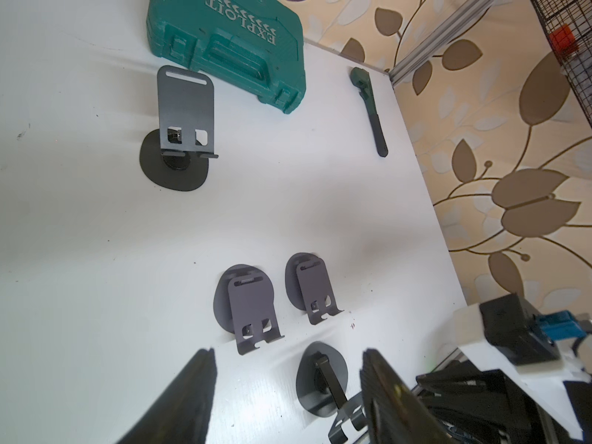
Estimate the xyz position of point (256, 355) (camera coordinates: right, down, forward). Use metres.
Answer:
(-0.052, 0.161, 0.319)

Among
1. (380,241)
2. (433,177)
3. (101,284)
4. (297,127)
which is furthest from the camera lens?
(433,177)

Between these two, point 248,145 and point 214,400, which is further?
point 248,145

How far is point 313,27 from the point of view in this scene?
1.917ft

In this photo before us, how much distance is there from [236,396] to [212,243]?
0.176 meters

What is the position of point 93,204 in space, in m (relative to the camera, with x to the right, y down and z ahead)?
(-0.224, -0.019, 0.267)

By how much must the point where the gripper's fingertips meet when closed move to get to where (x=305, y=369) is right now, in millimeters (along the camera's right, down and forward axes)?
(15, 145, 256)

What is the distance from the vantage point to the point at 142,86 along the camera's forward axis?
0.330m

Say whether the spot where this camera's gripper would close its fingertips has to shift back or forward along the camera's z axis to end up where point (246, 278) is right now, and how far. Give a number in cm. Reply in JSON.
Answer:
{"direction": "forward", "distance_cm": 22.6}

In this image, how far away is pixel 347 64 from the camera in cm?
64.4

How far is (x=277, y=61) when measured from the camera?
40.9cm

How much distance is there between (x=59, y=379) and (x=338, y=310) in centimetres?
32.6

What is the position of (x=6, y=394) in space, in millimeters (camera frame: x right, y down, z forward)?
(-242, 135, 200)

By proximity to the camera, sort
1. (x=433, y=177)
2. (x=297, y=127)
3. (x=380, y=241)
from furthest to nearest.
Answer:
1. (x=433, y=177)
2. (x=380, y=241)
3. (x=297, y=127)

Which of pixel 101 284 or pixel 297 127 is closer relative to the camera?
pixel 101 284

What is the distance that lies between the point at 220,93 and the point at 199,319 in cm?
32.2

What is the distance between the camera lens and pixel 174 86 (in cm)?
25.2

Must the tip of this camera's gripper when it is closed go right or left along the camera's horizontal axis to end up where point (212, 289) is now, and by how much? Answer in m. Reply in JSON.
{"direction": "left", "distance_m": 0.104}

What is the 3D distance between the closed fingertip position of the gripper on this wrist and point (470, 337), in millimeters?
173

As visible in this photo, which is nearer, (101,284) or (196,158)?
(101,284)

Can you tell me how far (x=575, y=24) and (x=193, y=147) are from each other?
689mm

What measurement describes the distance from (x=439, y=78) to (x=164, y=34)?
74.3 cm

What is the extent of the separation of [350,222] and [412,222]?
215 millimetres

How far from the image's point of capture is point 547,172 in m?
0.580

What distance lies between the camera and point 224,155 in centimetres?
37.1

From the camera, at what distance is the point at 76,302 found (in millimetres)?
238

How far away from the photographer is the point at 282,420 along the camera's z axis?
315 millimetres
